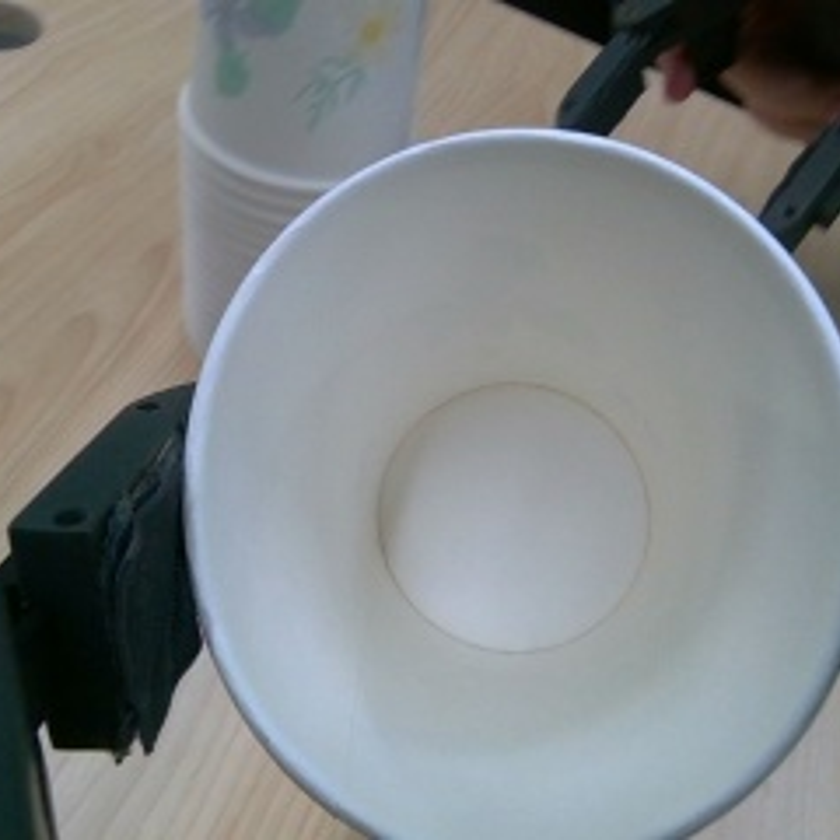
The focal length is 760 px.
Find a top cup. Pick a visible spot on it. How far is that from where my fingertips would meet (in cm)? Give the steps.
Where the fingertips would meet: pixel (476, 433), depth ≈ 11.2 cm
Top cup: pixel (302, 61), depth ≈ 19.0 cm
Forward = object depth - fingertip depth = 19.0 - 11.2 = 7.8 cm
Right of the fingertips ≈ -3.7 cm
Down from the fingertips ≈ -9.2 cm
Distance = √(forward² + right² + down²) = √(7.8² + (-3.7)² + (-9.2)²) = 12.6 cm
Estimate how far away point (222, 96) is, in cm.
20.2
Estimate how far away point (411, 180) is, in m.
0.090
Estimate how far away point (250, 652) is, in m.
0.082
